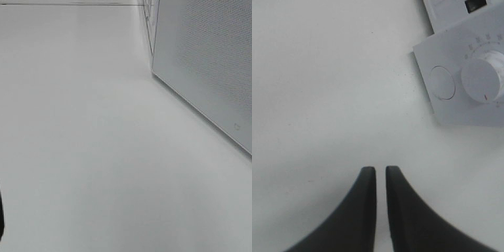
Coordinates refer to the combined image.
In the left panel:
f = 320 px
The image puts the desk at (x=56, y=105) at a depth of 0.48 m.
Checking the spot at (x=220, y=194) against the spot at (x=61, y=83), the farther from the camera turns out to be the spot at (x=61, y=83).
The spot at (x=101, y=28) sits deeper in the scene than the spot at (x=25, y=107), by 0.14 m.
